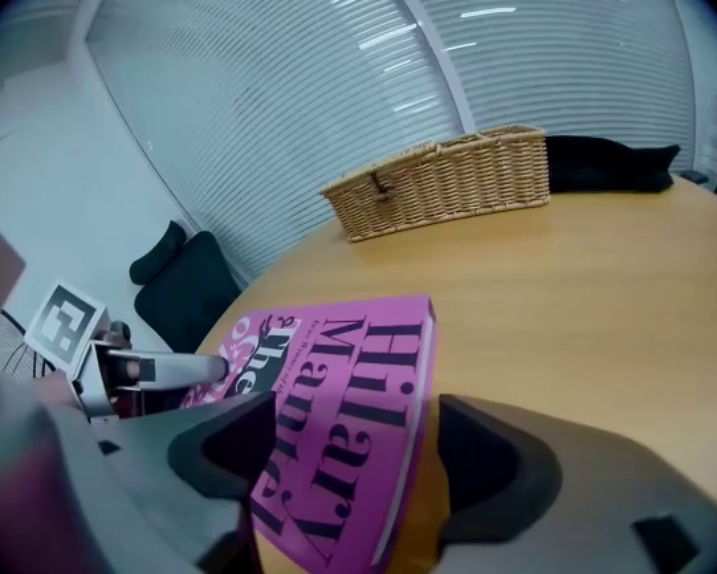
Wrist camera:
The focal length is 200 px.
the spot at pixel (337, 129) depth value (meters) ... 0.46
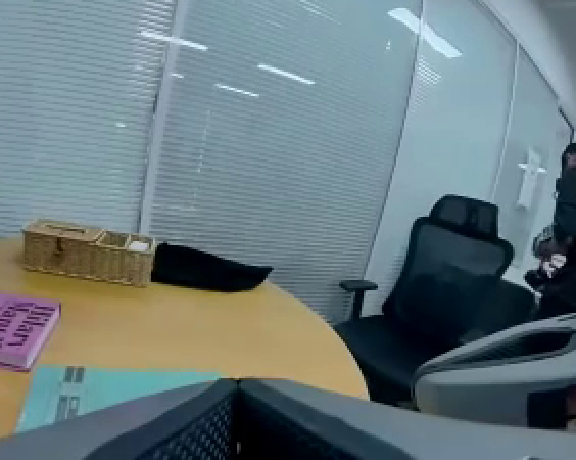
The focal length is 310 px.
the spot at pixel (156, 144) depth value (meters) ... 0.90
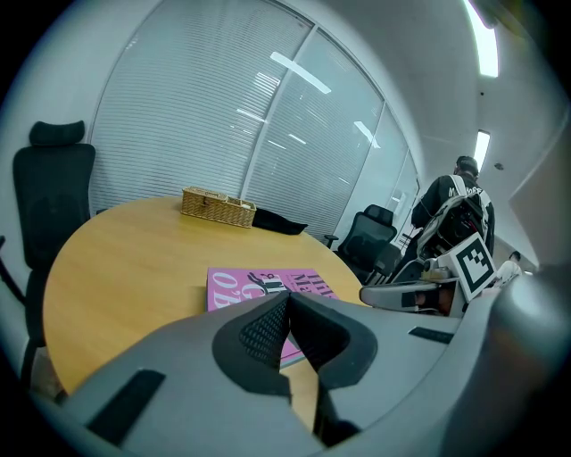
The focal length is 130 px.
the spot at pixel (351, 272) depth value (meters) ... 0.52
